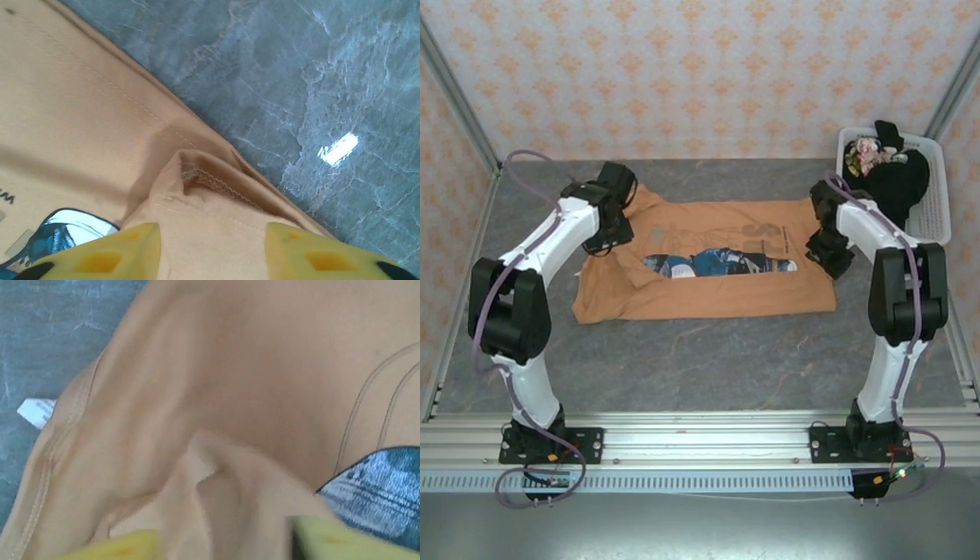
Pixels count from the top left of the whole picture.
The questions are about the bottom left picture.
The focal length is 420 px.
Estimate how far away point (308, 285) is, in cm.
19.3
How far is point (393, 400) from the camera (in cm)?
19.5
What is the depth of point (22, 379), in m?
0.199
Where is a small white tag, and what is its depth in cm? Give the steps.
Pixel: (35, 409)
Opposite edges: (24, 400), (50, 416)
Size in the image = sqrt((50 - 24)^2 + (416 - 400)^2) = 31 px
Real size: about 1.4 cm
Distance from the camera = focal length * real size / size in the image = 420 * 1.4 / 31 = 19.0 cm
